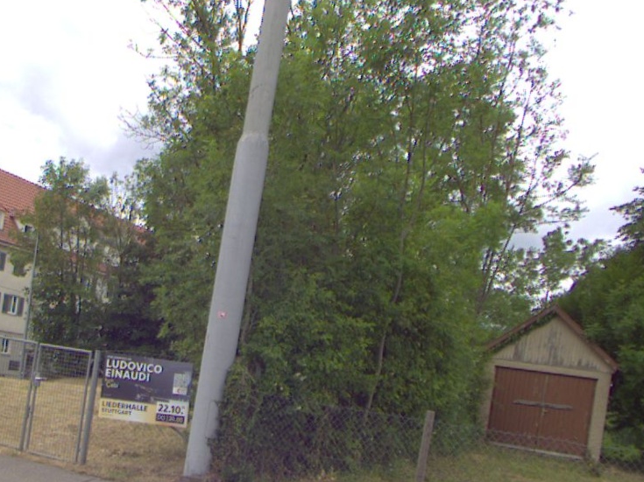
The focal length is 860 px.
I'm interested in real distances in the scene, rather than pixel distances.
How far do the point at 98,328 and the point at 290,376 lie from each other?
37.9 m

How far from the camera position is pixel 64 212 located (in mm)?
43452

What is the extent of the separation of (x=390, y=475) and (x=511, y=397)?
11298 mm

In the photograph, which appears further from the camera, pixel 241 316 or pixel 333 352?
pixel 333 352

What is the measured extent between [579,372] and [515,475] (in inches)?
307

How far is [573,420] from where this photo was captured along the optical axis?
23.6 meters

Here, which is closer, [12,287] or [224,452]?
[224,452]

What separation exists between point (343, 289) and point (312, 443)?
2.15 m

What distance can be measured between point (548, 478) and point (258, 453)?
8.50 m

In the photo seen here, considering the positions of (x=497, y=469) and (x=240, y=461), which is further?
(x=497, y=469)

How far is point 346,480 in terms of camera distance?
11.9m

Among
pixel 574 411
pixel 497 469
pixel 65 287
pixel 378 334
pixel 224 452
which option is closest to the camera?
pixel 224 452

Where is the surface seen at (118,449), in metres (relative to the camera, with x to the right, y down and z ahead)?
(-3.14, 3.09, 12.98)

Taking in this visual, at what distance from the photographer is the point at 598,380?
23.7 metres

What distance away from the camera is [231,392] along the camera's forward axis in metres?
10.2

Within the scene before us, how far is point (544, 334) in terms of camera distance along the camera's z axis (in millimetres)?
24158

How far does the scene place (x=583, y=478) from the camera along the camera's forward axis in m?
18.6

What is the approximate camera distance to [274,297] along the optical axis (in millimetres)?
12098

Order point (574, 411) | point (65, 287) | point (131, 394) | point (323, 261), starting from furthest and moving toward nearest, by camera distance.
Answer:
point (65, 287) → point (574, 411) → point (323, 261) → point (131, 394)

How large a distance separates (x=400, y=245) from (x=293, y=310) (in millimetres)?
2787

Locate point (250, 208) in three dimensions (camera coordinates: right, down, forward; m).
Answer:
(-0.88, -0.37, 10.54)

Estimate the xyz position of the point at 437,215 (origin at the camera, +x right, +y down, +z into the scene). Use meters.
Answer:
(2.05, -0.41, 16.98)

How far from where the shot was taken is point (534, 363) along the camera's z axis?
79.0 ft
